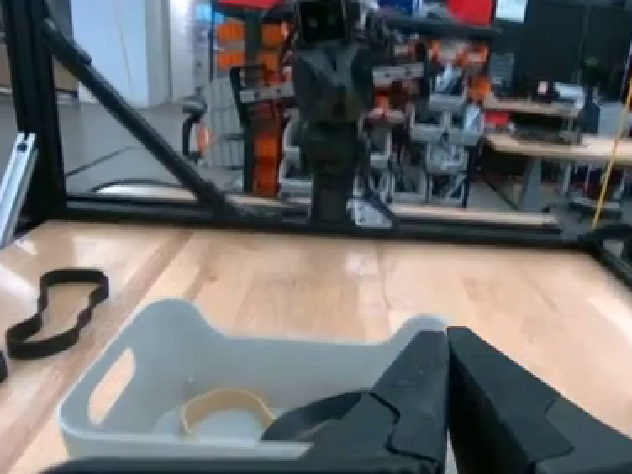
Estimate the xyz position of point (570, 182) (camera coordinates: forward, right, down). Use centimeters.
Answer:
(367.9, 180.9, -39.1)

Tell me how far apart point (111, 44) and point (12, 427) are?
5.023m

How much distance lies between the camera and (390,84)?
1.753ft

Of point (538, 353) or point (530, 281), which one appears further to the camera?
point (530, 281)

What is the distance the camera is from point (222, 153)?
282.4 cm

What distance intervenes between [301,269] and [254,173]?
208.5 centimetres

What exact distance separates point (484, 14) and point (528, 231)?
1.685 meters

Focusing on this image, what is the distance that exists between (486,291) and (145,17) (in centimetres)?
488.7

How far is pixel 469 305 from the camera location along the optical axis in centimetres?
55.1

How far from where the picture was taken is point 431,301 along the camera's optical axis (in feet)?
1.826

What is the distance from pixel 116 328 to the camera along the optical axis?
1.569 ft

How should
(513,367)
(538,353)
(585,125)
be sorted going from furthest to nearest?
1. (585,125)
2. (538,353)
3. (513,367)

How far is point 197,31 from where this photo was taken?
4.886 m

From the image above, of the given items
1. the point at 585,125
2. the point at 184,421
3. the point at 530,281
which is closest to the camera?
the point at 184,421

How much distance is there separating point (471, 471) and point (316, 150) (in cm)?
63.3

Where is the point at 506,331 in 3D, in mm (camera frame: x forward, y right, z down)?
(499, 182, 91)

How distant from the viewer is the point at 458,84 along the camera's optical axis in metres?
2.108

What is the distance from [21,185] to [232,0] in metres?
1.971

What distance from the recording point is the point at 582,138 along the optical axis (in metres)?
2.527

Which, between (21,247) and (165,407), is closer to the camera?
(165,407)

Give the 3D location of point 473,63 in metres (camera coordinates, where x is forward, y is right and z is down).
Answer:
(2.084, 0.616, -0.679)

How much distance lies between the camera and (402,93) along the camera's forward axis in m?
0.535
